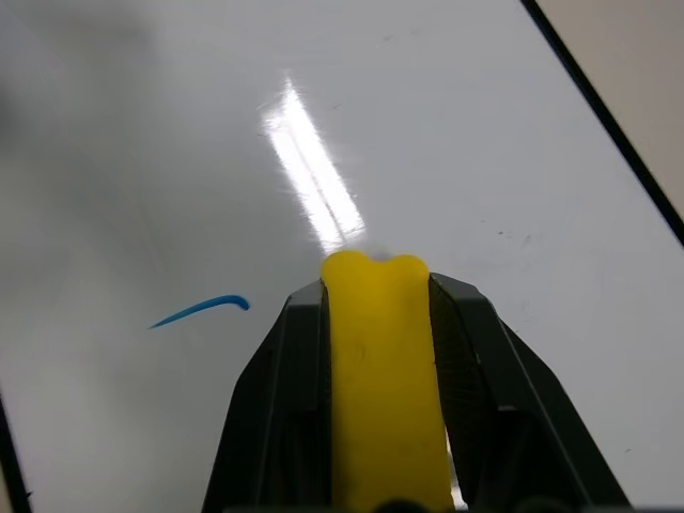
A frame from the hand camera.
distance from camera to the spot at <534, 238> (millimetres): 127
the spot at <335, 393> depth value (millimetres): 80
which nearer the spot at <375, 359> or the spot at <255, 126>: spot at <375, 359>
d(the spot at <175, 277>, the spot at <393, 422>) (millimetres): 69
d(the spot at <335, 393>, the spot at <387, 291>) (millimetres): 25
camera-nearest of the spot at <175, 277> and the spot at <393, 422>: spot at <393, 422>
